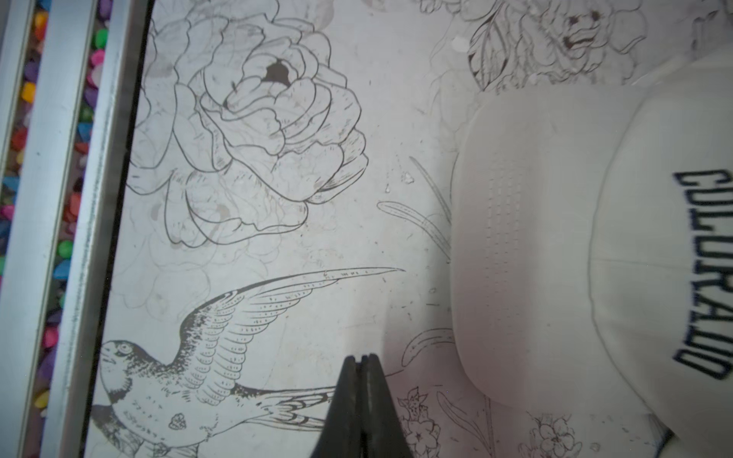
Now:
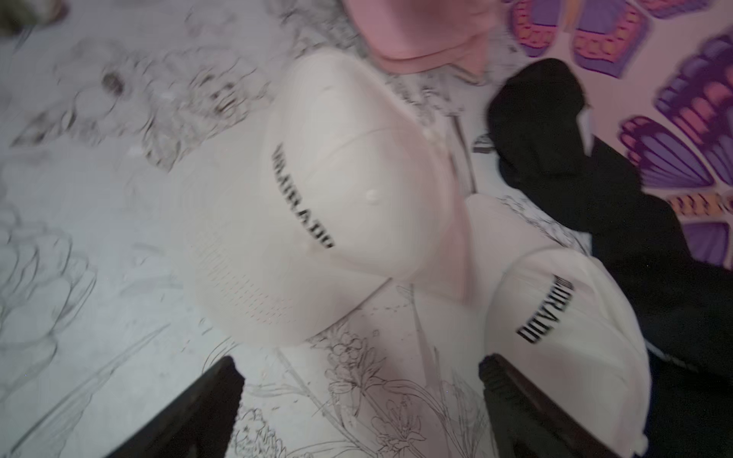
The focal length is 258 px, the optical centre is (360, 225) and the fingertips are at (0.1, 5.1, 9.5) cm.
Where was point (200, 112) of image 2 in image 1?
[547, 34]
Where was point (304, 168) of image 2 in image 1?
out of view
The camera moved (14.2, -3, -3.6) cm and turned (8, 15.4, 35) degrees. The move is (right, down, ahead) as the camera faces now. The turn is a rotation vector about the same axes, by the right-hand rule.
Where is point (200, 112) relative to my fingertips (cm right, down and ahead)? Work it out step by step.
Same point in image 1: (547, 34)
Lens distortion: small
Corrected for the turn = (547, 34) rotated by (-8, -15.4, -35) degrees = (345, 56)
Shift in x = 345 - 200 = 145 px
Pixels from centre = 345 - 360 = -15 px
Depth = (focal length · move right - pixels from centre · move ahead) / shift = (258 · 14.2 - (-15) · (-3.6)) / 145 = (3663.6 - 54) / 145 = 3609.6 / 145 = 24.9 cm
Right of the camera ≈ -15.4 cm
Down from the camera ≈ -10.1 cm
Offset = (right, down, depth) - fingertips = (-15.4, -10.1, 24.9) - (0.1, 5.1, 9.5) = (-15.5, -15.2, 15.4) cm
Between the fingers? no
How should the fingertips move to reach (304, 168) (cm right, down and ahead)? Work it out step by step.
Same point in image 1: out of view, so can't triangulate
Depth ≈ 15.6 cm
Right of the camera ≈ -3.4 cm
Down from the camera ≈ -3.2 cm
Offset = (right, down, depth) - fingertips = (-3.4, -3.2, 15.6) - (0.1, 5.1, 9.5) = (-3.5, -8.3, 6.1) cm
Between the fingers? no
